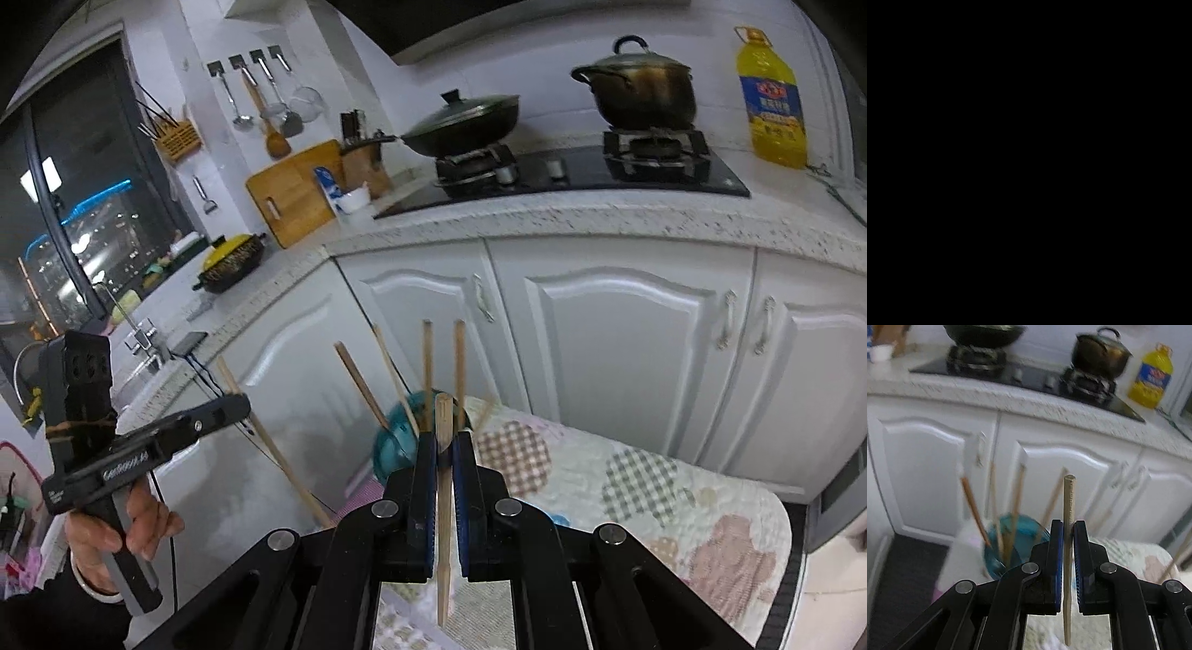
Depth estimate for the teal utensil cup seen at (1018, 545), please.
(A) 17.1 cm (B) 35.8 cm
(B)
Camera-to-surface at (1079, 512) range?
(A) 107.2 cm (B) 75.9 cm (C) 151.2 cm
(B)
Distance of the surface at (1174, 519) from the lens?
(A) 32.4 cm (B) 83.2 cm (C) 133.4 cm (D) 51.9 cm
(B)
